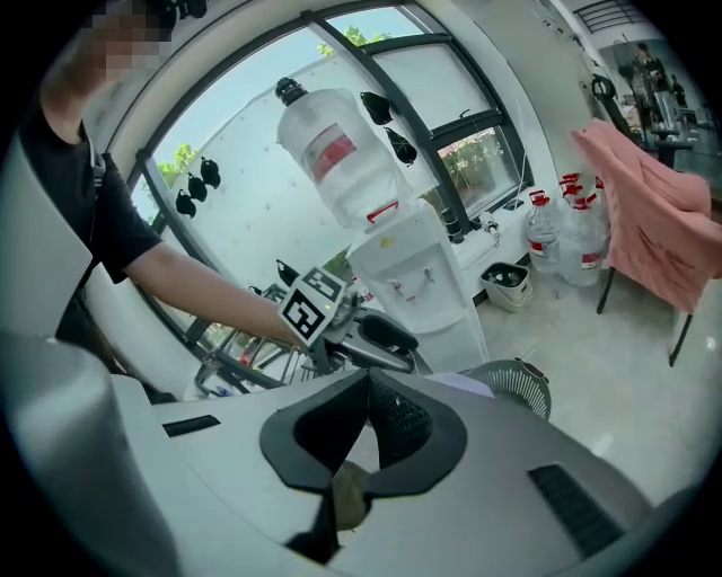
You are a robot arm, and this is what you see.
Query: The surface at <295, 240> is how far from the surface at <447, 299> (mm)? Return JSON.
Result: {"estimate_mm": 990}
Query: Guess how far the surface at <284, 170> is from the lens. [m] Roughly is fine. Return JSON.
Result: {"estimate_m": 0.87}
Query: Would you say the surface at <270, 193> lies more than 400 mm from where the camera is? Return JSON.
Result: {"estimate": true}
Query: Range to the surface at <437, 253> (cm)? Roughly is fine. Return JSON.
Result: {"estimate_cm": 48}
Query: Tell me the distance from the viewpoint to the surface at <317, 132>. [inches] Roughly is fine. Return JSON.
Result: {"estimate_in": 14}
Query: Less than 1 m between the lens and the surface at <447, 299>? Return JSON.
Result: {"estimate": true}
